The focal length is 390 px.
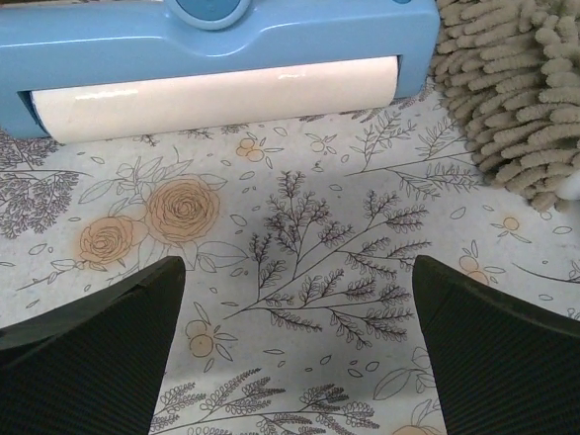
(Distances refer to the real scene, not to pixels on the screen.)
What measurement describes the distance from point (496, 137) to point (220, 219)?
0.15 m

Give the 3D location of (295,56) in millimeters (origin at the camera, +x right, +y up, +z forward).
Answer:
(3, 81, 193)

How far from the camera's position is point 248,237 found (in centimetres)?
19.9

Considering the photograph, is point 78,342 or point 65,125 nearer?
point 78,342

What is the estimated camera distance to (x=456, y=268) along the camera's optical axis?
195 mm

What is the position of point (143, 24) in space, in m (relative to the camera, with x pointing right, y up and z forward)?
(-0.066, 0.088, 0.173)

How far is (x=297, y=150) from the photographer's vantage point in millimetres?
223

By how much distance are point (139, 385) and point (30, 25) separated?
0.16m

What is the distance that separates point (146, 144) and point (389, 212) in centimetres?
14.2

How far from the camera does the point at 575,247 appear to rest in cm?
20.2

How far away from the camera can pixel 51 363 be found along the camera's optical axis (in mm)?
72

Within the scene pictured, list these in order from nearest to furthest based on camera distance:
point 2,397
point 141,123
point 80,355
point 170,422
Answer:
point 2,397
point 80,355
point 170,422
point 141,123

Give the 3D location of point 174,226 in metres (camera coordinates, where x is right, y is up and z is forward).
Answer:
(-0.060, -0.005, 0.200)

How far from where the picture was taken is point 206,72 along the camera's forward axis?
191mm

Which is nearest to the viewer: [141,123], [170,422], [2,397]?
[2,397]

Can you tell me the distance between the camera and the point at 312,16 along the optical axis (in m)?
0.18

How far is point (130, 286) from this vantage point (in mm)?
111

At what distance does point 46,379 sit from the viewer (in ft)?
0.23

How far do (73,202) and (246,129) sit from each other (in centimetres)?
10.2

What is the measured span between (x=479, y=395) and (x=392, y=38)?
16.9 cm

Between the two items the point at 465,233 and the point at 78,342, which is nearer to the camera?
the point at 78,342

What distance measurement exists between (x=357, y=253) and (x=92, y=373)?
5.43 inches

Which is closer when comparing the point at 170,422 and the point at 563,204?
the point at 170,422
